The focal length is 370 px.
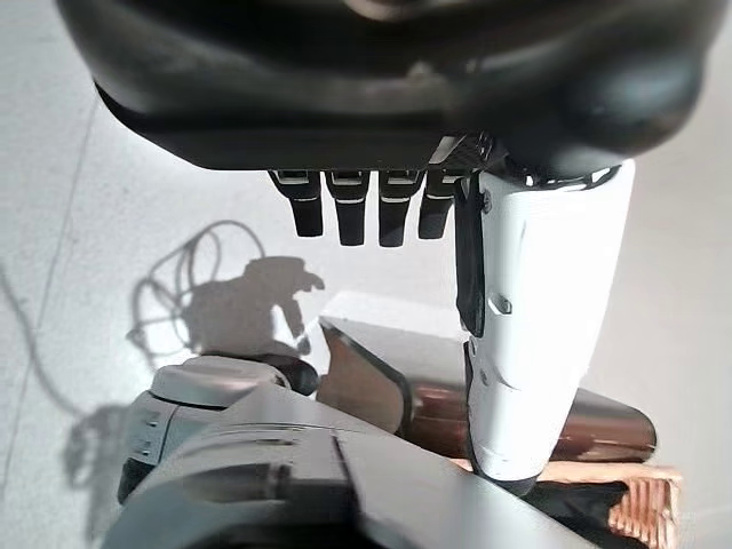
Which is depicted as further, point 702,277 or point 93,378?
point 702,277

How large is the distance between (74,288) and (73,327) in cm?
5.3

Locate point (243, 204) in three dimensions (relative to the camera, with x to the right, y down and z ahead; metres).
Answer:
(-0.216, -0.107, 0.603)

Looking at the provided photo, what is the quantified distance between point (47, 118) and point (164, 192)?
0.177 meters

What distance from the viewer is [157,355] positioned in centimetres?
53.8

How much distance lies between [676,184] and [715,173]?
0.168 metres

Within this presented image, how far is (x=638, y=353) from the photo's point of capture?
880 millimetres

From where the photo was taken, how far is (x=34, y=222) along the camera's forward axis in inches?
19.83

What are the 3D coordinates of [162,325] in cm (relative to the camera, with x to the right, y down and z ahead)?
(-31.2, 8.1, 54.4)

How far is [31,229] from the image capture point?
0.502 metres

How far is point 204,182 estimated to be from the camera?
586mm

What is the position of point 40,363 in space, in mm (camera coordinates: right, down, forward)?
(-444, 123, 489)

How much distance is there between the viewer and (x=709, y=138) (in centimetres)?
100.9

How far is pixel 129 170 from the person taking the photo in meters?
0.550

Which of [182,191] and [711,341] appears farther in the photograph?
[711,341]

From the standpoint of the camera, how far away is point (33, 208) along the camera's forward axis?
505 millimetres

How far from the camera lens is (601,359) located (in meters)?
0.842

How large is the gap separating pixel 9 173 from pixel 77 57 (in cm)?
19.4

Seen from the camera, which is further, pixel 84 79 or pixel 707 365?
pixel 707 365

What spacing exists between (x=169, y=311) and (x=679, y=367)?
1138 mm

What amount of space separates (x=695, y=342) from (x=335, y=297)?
0.947 meters
